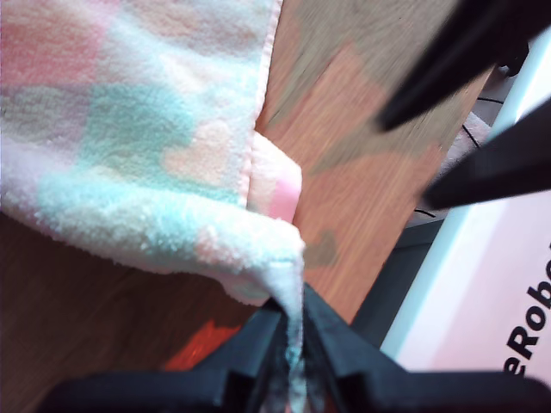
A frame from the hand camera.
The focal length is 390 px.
Camera distance of the surface at x=119, y=67? (in inches) Answer in a sentence.
Answer: The estimated depth of the surface at x=119, y=67 from the camera is 7 inches.
Between the surface at x=491, y=129 and the surface at x=46, y=119, how far is it? (in inches) Answer in a sentence.
Answer: In the real scene, the surface at x=46, y=119 and the surface at x=491, y=129 are separated by 10 inches, point to point.
i need the depth for the surface at x=40, y=210
(in inches) Answer in a sentence.
Answer: Measured from the camera, the surface at x=40, y=210 is 6 inches away.
Give an estimate of the distance between the surface at x=182, y=36 and the surface at x=372, y=163. (in inches) Answer in a sentence.
Answer: From the surface at x=182, y=36 to the surface at x=372, y=163 it is 5 inches.
If I'm looking through this camera, how far away is the surface at x=182, y=36? (in inches) Answer in a sentence.
Answer: The estimated depth of the surface at x=182, y=36 from the camera is 8 inches.
What's the camera's distance to the surface at x=491, y=129? (in inches) Answer in a sentence.
Answer: The surface at x=491, y=129 appears at a camera distance of 10 inches.
